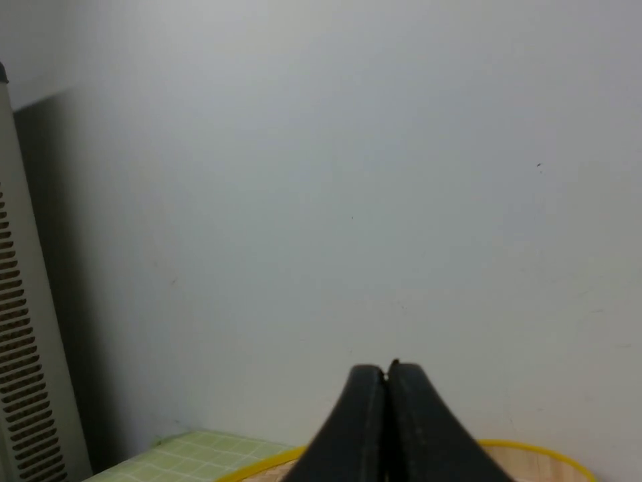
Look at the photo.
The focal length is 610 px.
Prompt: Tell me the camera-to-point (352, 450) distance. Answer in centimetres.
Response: about 8.3 cm

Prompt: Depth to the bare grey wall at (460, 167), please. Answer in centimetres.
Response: about 69.7 cm

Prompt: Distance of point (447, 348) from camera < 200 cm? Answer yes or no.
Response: yes

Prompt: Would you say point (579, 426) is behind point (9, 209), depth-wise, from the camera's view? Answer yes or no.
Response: no

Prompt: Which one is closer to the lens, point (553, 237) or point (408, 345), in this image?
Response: point (553, 237)

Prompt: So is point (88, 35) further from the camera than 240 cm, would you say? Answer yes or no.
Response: no

